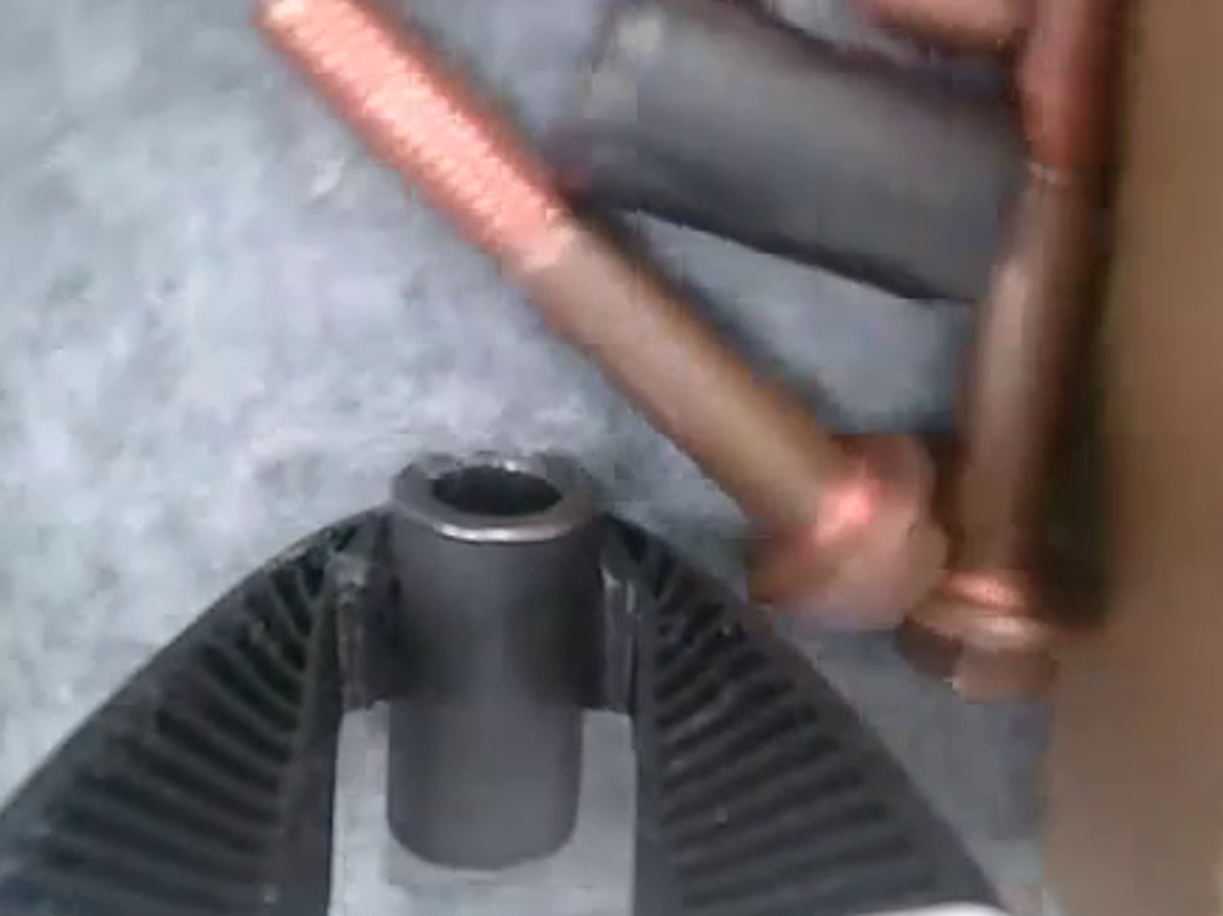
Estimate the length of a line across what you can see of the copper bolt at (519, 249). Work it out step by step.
True size ≈ 7.9 cm
Opposite edges: (268, 39), (925, 588)
Size in pixels = √((925 − 268)² + (588 − 39)²) = 856 px
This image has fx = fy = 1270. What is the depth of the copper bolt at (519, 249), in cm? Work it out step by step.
Distance = focal length × true size / size in pixels = 1270 × 7.9 / 856 = 11.7 cm
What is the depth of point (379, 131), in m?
0.109
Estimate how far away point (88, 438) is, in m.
0.120
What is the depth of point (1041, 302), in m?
0.118
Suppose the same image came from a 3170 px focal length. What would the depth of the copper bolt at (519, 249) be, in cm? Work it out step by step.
Distance = focal length × true size / size in pixels = 3170 × 7.9 / 856 = 29.3 cm
